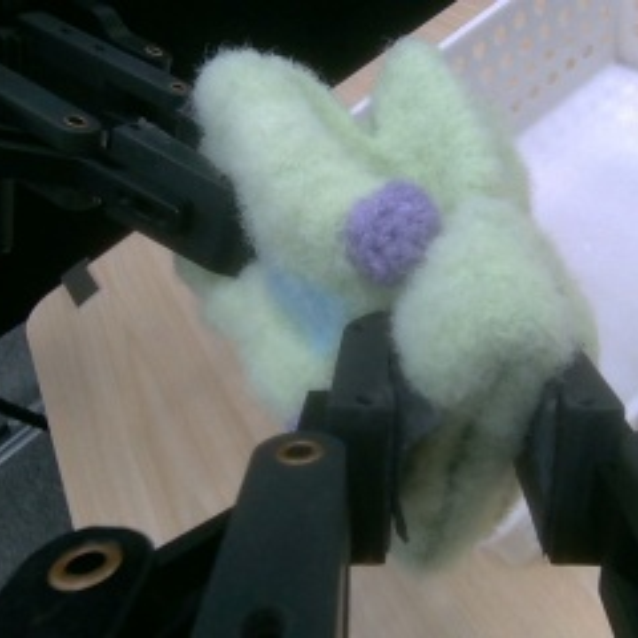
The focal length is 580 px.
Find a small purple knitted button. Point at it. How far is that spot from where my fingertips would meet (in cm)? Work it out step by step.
Where the fingertips would meet: pixel (440, 352), depth ≈ 11.2 cm
Small purple knitted button: pixel (394, 219), depth ≈ 8.4 cm
Forward = object depth - fingertip depth = 8.4 - 11.2 = -2.8 cm
Right of the fingertips ≈ -0.9 cm
Down from the fingertips ≈ -2.1 cm
Straight-line distance = √(forward² + right² + down²) = √((-2.8)² + (-0.9)² + (-2.1)²) = 3.6 cm
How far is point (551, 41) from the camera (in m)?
0.34
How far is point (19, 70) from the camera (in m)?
0.16
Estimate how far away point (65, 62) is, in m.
0.16
